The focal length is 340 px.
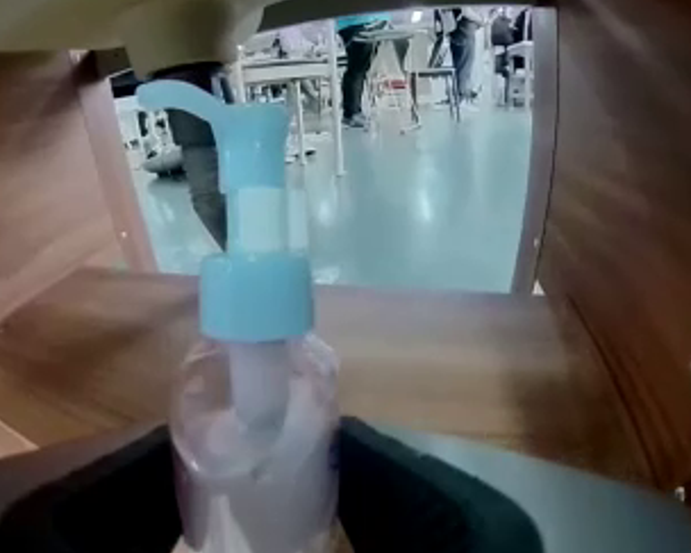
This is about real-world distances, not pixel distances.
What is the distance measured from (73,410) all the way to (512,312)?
341mm

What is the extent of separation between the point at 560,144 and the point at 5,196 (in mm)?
568

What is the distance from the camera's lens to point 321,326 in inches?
10.61

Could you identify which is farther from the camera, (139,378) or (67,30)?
(139,378)

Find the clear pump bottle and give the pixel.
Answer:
(248,456)

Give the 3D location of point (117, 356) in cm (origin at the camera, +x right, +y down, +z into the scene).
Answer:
(-18.3, 6.9, 23.7)

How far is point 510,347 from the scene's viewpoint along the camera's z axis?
0.801ft

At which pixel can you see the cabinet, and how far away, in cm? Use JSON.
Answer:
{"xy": [448, 365], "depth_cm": 23.2}

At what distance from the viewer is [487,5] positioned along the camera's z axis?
279 mm

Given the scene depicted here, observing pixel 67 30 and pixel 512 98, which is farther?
pixel 512 98

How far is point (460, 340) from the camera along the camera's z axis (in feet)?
0.830

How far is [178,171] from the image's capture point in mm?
1525

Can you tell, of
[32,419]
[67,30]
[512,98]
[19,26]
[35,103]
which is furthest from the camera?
[512,98]

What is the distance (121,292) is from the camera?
0.320m

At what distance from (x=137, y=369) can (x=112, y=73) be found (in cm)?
41.0

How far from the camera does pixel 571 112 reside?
0.850ft

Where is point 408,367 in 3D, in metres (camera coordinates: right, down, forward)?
(0.043, 0.060, 0.231)

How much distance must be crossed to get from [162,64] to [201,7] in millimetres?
41

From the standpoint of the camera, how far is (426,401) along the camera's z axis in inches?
8.16
